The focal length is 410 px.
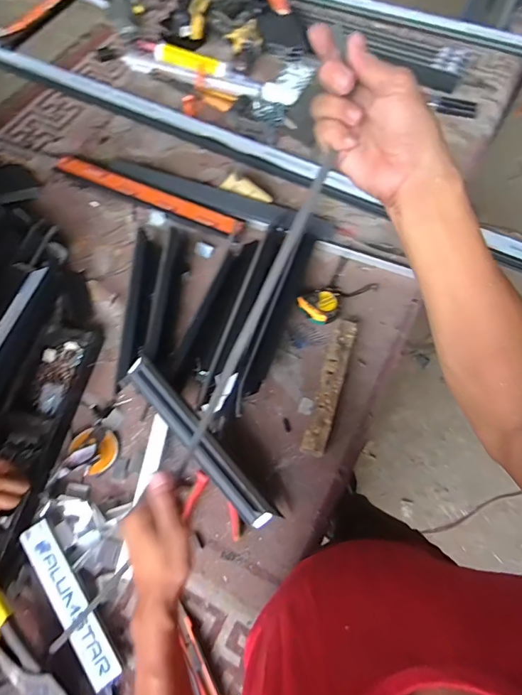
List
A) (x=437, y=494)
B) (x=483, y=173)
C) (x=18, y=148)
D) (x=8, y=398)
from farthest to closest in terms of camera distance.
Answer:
(x=483, y=173)
(x=437, y=494)
(x=18, y=148)
(x=8, y=398)

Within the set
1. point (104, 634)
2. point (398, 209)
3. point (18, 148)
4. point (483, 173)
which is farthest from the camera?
point (483, 173)

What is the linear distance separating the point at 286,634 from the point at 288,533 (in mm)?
290

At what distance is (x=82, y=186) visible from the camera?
941 millimetres

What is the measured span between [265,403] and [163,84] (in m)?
0.857

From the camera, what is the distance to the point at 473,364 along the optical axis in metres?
0.357

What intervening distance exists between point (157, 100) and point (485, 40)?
2.937 feet

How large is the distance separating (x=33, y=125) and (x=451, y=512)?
1.580m

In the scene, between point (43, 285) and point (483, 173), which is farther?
point (483, 173)

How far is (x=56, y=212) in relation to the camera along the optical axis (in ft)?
3.051

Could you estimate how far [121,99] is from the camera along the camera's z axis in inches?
41.21

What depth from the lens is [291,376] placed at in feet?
2.510

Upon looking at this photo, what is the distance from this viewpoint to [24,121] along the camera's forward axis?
1.033m

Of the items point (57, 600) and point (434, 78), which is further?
point (434, 78)

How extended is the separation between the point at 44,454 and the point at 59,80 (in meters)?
0.952

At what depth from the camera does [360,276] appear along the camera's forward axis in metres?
0.852

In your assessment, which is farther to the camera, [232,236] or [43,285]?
[232,236]

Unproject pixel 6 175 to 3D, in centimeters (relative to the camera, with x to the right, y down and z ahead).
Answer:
(-59.2, -40.0, 96.9)

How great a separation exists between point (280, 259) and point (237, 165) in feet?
1.040

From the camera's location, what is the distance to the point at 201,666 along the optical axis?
1.823ft

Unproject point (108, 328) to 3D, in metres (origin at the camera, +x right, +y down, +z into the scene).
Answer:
(-0.295, -0.036, 0.801)

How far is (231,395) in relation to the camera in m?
0.694

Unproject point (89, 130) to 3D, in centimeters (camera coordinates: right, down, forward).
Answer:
(-42.0, -53.3, 102.4)
